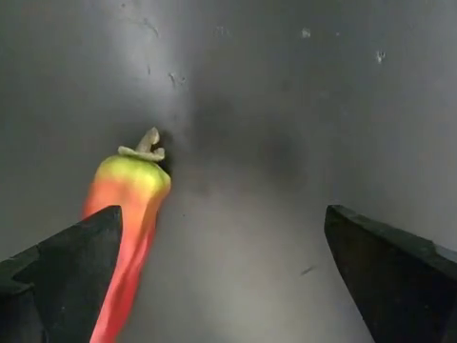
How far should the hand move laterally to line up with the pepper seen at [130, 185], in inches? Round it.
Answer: Best guess: 2 in to the left.
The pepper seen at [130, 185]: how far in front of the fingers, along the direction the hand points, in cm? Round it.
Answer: Something like 4 cm.
